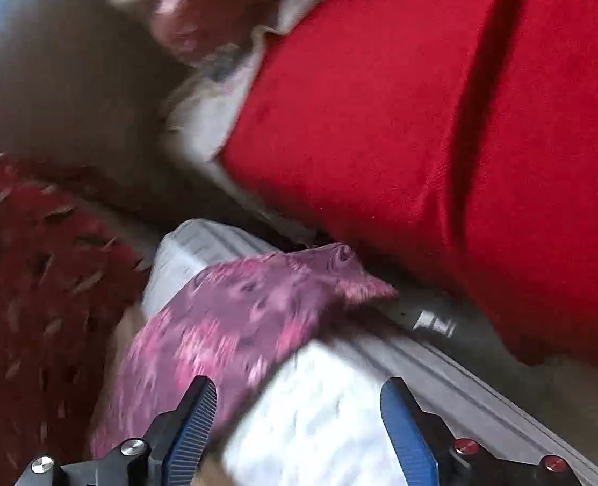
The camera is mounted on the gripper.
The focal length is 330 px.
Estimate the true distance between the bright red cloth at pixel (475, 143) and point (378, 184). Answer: 6.4 cm.
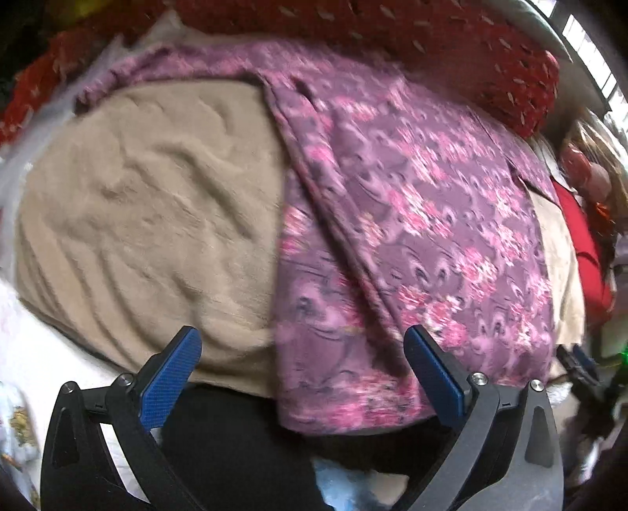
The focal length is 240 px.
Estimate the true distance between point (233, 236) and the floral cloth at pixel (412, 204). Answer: 15.0 cm.
